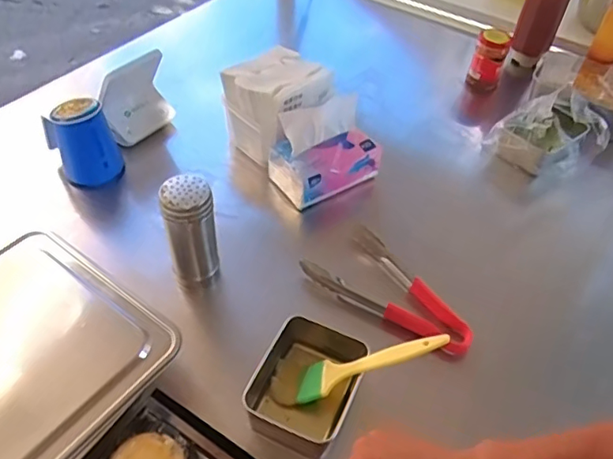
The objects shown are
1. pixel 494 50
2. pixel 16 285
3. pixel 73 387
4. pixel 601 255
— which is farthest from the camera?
pixel 601 255

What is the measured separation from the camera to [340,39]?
1577 mm

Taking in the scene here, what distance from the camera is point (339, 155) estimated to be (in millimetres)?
811

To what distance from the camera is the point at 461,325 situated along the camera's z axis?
2.255 feet

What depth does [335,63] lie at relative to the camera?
1712 millimetres

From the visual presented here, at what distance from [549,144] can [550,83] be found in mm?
234

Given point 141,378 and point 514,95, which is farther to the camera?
point 514,95

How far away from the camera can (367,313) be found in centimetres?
72.0

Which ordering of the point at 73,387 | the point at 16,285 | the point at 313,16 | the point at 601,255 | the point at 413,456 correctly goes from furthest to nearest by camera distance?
1. the point at 313,16
2. the point at 601,255
3. the point at 16,285
4. the point at 73,387
5. the point at 413,456

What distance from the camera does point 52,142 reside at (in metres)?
0.842

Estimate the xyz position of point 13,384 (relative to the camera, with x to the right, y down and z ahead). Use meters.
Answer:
(-0.308, 0.163, 0.567)

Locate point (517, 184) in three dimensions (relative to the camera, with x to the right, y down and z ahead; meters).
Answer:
(0.377, -0.080, 0.961)

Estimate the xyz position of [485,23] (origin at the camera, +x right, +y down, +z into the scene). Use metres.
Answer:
(0.410, -0.474, 1.237)

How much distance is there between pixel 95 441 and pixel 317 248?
0.391 meters

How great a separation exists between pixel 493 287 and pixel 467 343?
552 millimetres

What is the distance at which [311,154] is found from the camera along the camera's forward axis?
79.4 centimetres

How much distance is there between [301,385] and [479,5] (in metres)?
1.243

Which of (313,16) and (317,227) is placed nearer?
(317,227)

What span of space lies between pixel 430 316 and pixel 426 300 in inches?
0.98

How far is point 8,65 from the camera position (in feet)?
8.312

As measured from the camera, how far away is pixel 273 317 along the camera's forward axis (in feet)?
2.739

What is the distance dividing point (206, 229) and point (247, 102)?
25.5 cm

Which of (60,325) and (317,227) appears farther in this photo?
(317,227)
